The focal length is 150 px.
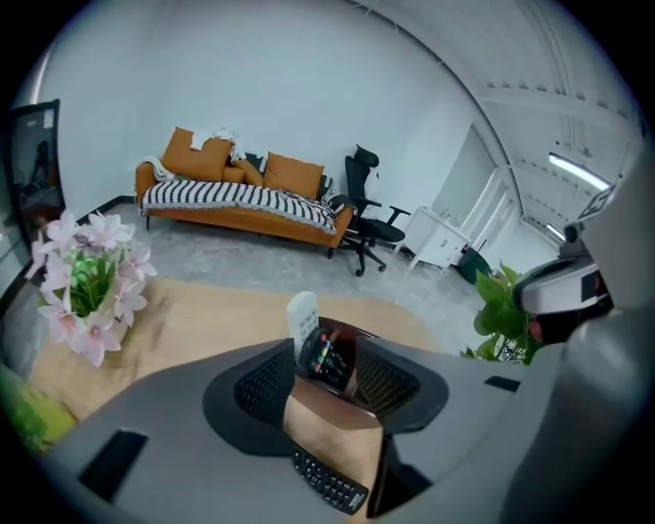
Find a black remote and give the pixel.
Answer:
(330, 481)

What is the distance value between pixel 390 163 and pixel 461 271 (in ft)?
10.131

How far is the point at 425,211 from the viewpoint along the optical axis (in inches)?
74.03

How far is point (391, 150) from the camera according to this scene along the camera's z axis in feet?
4.674

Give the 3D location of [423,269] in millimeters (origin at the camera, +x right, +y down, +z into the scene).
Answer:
(1556, 74, 2224)

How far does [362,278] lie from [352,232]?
70.2 centimetres

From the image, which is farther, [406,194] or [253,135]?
[406,194]

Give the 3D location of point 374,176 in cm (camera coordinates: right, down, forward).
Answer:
(51.8, -94.1, 147.3)

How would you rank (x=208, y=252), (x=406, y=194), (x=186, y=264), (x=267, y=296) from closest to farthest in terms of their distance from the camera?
(x=267, y=296)
(x=186, y=264)
(x=208, y=252)
(x=406, y=194)

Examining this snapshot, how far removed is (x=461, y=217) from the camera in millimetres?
2298

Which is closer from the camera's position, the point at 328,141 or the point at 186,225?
the point at 186,225

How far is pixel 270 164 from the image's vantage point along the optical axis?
3.927ft

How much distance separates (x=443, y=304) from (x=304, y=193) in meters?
2.002

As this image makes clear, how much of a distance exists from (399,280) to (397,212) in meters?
0.743

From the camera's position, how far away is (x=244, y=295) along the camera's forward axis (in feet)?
1.016

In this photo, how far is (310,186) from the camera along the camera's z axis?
1.348 m

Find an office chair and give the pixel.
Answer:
(366, 210)

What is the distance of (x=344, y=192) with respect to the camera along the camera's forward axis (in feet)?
5.402

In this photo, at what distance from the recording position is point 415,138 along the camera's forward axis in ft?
4.437

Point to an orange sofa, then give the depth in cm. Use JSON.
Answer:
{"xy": [274, 227], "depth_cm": 106.9}
